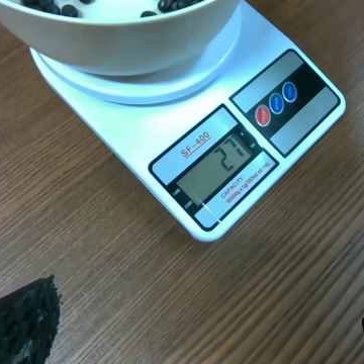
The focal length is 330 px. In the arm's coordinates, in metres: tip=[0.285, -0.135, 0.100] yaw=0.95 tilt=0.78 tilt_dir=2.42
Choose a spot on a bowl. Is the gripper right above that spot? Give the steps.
Bowl: pixel (126, 45)
Where the gripper would land: (197, 294)
Offset right in the picture ≈ -0.038 m
Offset up in the picture ≈ 0.107 m
Picture right, in the arm's axes = (cos(yaw), sin(yaw)) = (cos(0.95), sin(0.95)) = (0.582, 0.813)
Picture up, in the arm's axes = (-sin(yaw), cos(yaw)) = (-0.813, 0.582)
Move = offset right × picture right + offset up × picture up = -0.038 × (0.582, 0.813) + 0.107 × (-0.813, 0.582) = (-0.109, 0.031) m
New position = tip + move = (0.285, -0.135) + (-0.109, 0.031) = (0.176, -0.104) m
Distance to move = √((-0.109)² + 0.031²) = 0.113 m
Lined up (within 0.02 m)? 0.113 ≥ 0.02, so no
